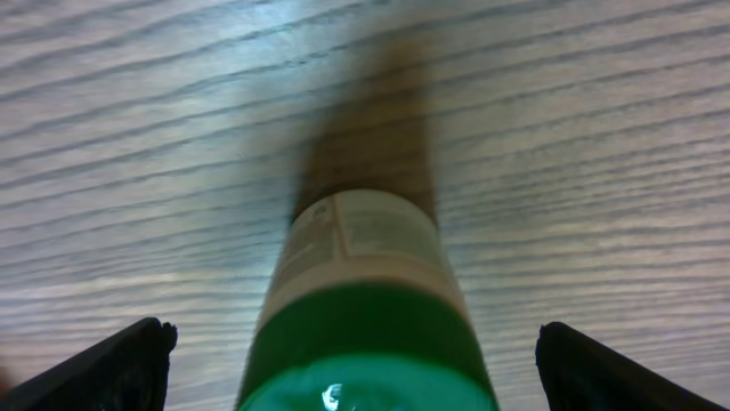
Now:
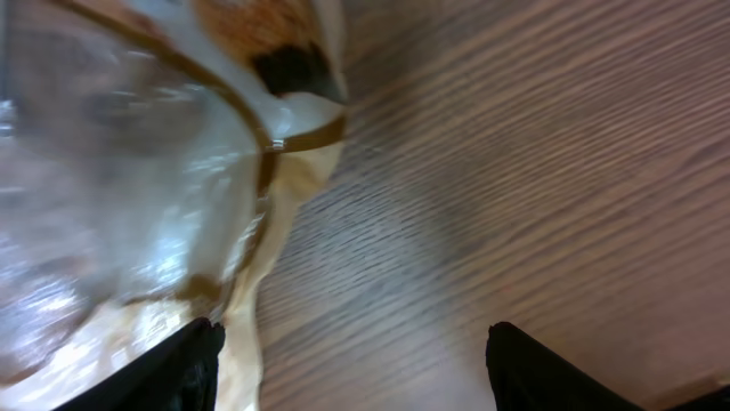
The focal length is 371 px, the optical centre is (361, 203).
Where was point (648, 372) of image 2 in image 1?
out of view
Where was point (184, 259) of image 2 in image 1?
out of view
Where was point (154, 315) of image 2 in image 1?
out of view
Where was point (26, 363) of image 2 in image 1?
out of view
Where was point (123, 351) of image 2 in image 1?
out of view
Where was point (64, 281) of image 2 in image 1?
out of view
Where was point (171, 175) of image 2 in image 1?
out of view
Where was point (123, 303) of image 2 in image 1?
out of view
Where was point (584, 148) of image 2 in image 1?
out of view
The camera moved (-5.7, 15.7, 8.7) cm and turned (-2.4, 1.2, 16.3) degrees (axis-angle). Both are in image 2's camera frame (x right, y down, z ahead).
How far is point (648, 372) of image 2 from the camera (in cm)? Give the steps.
Match in image 1: out of view, so can't triangulate
Estimated depth ~ 22.6 cm
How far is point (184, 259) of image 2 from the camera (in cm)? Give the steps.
Match in image 1: out of view, so can't triangulate
Estimated depth ~ 12.4 cm
